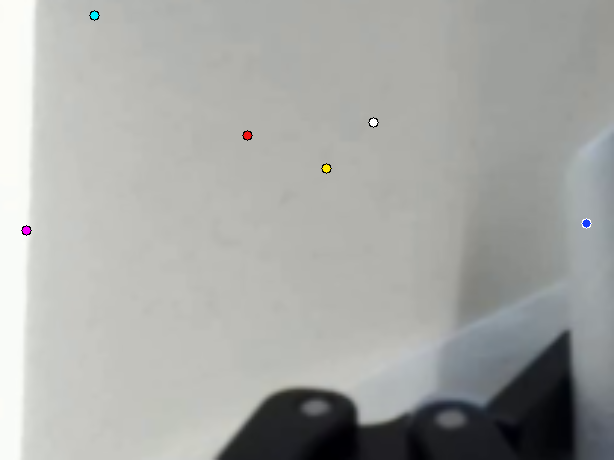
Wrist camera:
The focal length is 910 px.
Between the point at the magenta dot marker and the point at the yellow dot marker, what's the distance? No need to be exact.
About 6 cm
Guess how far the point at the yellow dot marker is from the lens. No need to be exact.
About 17 cm
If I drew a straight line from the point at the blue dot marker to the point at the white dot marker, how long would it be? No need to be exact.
About 4 cm
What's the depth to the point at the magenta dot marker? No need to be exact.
About 18 cm
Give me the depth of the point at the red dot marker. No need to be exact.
About 17 cm
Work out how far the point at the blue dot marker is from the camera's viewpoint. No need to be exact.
About 14 cm
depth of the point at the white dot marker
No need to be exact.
About 16 cm
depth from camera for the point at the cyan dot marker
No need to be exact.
About 17 cm
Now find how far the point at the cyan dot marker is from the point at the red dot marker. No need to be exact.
About 3 cm
